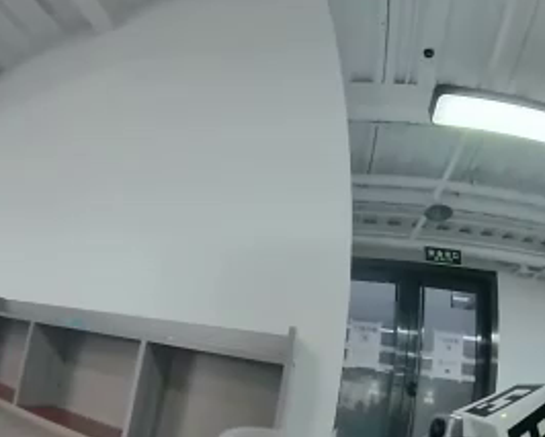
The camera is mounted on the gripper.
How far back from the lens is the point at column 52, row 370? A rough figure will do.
Approximately 56 centimetres.
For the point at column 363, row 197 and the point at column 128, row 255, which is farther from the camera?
Farther: the point at column 363, row 197
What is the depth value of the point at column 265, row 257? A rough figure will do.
70 centimetres from the camera.
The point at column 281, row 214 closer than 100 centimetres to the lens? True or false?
True
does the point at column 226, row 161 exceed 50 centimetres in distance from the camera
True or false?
True
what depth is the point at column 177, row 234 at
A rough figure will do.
It's 75 centimetres away.
